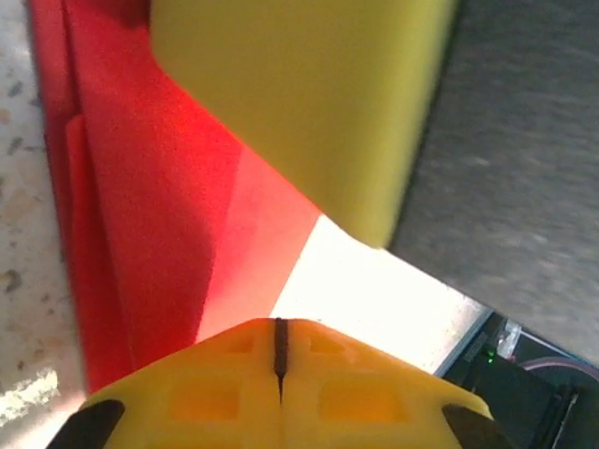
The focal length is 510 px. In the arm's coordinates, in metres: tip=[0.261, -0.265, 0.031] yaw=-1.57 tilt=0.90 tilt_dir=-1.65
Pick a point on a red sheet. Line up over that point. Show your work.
Red sheet: at (184, 232)
Spot straight below the gripper: (212, 301)
Gap right in the picture ≈ -0.005 m
Gap up in the picture ≈ 0.021 m
Picture right, in the arm's axes = (cos(yaw), sin(yaw)) = (cos(-1.57), sin(-1.57)) = (0.001, -1.000)
Picture up, in the arm's axes = (-sin(yaw), cos(yaw)) = (1.000, 0.001)
Move = gap right × picture right + gap up × picture up = -0.005 × (0.001, -1.000) + 0.021 × (1.000, 0.001) = (0.021, 0.005) m
Target = tip + move = (0.261, -0.265) + (0.021, 0.005) = (0.282, -0.260) m
Distance to move = √(0.021² + 0.005²) = 0.022 m
Lined up before moving (within 0.02 m)? 0.022 ≥ 0.02, so no
